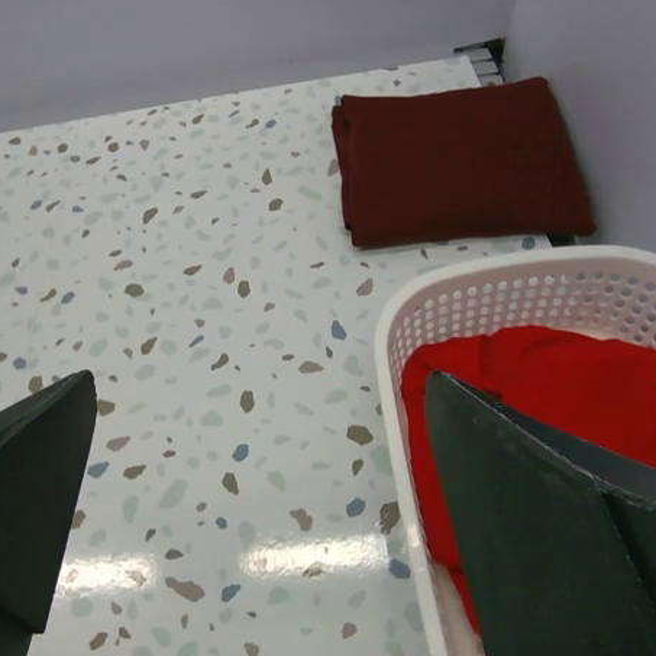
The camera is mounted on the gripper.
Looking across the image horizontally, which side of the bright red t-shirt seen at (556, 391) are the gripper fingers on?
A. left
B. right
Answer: A
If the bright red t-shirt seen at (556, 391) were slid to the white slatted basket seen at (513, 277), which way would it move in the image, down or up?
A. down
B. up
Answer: B
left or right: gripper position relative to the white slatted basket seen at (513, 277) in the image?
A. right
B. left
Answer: B
